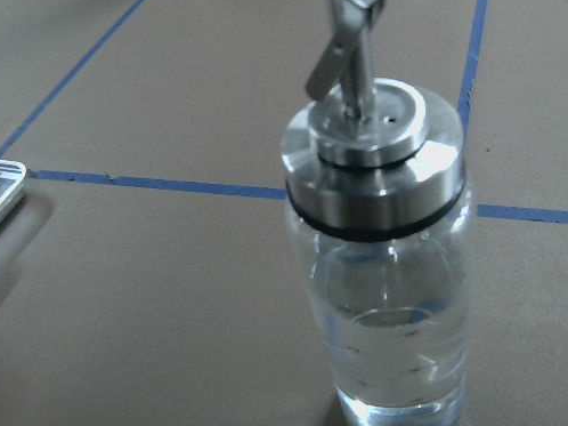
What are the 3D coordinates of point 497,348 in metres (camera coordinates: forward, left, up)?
(0.267, -0.111, -0.071)

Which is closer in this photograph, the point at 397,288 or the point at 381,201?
the point at 381,201

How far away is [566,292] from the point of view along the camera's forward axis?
0.28 metres

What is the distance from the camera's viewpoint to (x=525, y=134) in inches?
14.50

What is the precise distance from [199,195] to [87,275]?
9.4 centimetres

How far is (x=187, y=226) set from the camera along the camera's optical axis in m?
0.38

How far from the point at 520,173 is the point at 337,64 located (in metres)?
0.26

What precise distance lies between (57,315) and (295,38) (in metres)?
0.34

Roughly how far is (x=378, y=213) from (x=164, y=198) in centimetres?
28.9

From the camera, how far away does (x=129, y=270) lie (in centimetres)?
35.8

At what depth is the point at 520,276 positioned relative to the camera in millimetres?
292

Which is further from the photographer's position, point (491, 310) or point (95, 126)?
point (95, 126)

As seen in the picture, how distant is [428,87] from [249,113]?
0.15m

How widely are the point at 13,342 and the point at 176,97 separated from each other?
0.829 ft

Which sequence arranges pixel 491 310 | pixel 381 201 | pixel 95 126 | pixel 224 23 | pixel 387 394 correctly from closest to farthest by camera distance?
pixel 381 201 < pixel 387 394 < pixel 491 310 < pixel 95 126 < pixel 224 23

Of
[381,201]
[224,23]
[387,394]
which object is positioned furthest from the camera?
[224,23]

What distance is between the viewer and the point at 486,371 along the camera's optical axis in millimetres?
260

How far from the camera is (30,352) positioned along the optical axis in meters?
0.33

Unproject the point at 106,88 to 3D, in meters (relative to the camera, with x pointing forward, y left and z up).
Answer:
(0.528, 0.173, 0.121)

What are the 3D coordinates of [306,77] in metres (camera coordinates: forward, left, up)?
(0.474, -0.020, 0.121)

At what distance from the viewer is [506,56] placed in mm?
435

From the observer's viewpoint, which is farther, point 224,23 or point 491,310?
point 224,23

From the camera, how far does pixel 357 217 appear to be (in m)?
0.14
